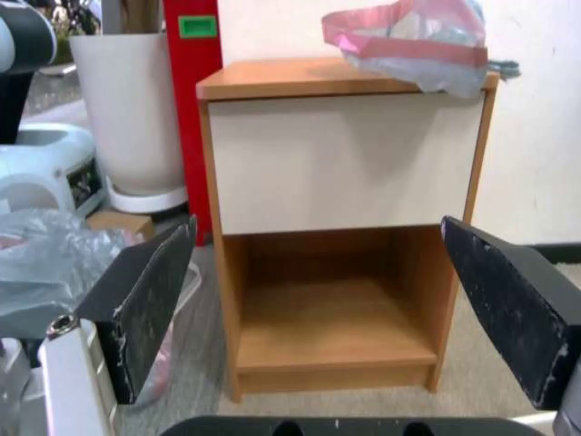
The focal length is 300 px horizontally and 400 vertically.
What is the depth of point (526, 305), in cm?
7.9
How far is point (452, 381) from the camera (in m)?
0.588
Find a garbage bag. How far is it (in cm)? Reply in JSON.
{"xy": [411, 45], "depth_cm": 30.7}
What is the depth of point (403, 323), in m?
0.608
